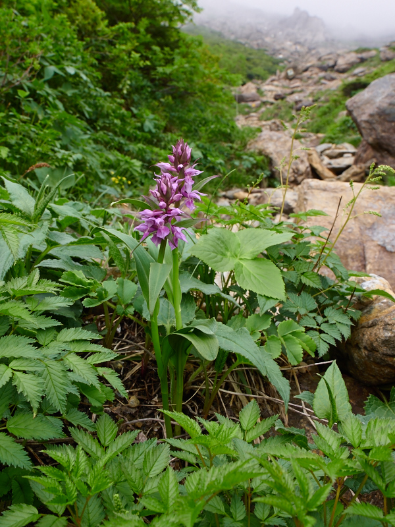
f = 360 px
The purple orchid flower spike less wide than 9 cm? Yes.
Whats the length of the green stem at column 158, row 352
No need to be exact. 18 cm.
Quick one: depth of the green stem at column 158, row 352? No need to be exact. 34 cm.
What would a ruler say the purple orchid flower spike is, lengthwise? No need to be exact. 10 cm.
